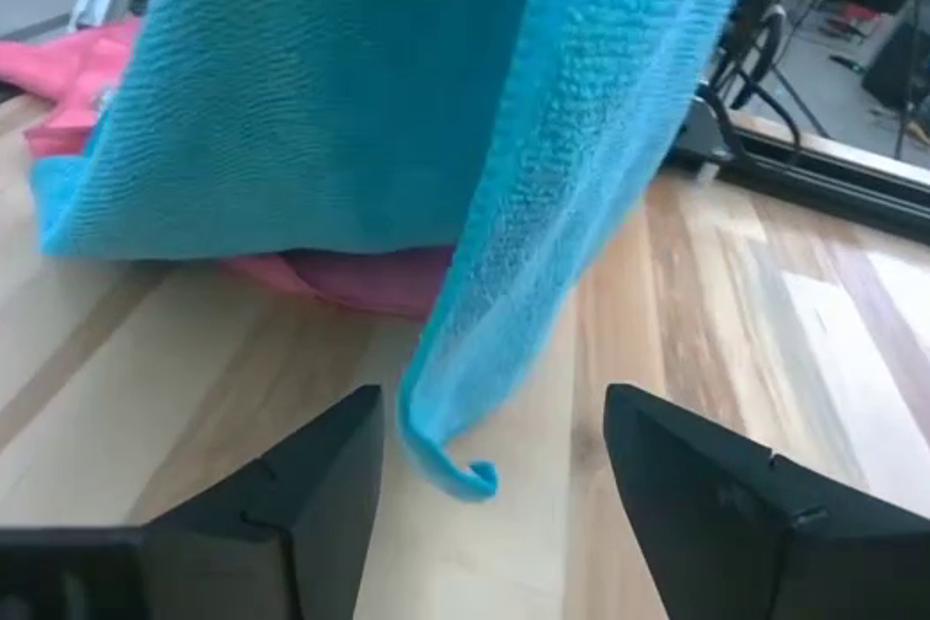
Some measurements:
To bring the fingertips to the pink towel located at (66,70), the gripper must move twenty-two centimetres left, seven centimetres up and twenty-five centimetres forward.
